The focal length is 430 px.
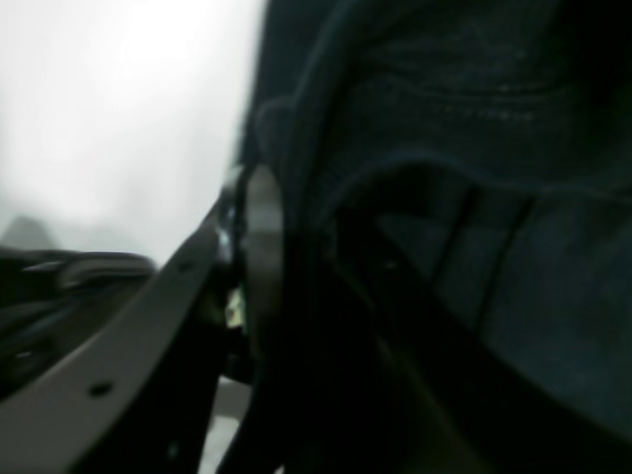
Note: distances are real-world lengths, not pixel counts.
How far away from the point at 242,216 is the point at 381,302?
0.036 m

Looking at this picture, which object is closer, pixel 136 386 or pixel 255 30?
pixel 136 386

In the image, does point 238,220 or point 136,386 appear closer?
point 136,386

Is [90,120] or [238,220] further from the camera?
[90,120]

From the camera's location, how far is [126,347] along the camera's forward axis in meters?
0.062

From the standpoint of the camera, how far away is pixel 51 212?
22.7cm

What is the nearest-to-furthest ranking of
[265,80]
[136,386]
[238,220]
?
[136,386] → [238,220] → [265,80]

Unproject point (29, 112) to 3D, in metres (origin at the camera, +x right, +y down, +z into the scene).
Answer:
(-0.156, -0.068, 0.225)

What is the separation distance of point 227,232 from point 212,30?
15.1cm

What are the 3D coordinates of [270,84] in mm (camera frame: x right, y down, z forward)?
(-21, -69, 195)

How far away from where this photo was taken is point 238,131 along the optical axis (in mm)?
205

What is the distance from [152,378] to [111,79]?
20.4cm

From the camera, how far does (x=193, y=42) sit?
0.675 ft

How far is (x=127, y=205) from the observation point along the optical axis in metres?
0.218

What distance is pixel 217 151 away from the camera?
207mm

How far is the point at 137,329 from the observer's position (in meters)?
0.067

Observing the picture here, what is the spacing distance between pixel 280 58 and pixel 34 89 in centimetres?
14.1

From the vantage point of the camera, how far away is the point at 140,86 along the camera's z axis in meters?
0.212

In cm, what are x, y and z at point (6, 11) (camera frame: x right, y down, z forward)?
(-16.8, -12.2, 22.3)

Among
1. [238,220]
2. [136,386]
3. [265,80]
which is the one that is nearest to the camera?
[136,386]

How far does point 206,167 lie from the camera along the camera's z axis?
0.209 meters

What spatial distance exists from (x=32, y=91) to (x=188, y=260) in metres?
0.205

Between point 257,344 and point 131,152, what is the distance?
0.160 m
